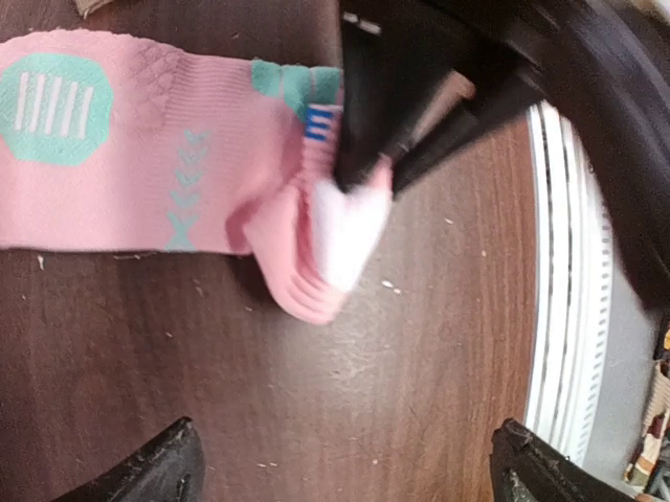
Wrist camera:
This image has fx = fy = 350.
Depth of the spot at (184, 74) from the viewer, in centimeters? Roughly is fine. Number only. 12
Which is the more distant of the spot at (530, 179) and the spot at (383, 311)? spot at (530, 179)
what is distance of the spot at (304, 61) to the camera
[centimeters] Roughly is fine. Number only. 15
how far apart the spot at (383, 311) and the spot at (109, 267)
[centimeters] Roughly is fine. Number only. 13
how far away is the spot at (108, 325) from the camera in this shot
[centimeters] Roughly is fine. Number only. 12
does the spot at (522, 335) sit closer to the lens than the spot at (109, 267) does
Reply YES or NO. NO
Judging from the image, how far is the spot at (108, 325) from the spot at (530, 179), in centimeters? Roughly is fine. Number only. 26
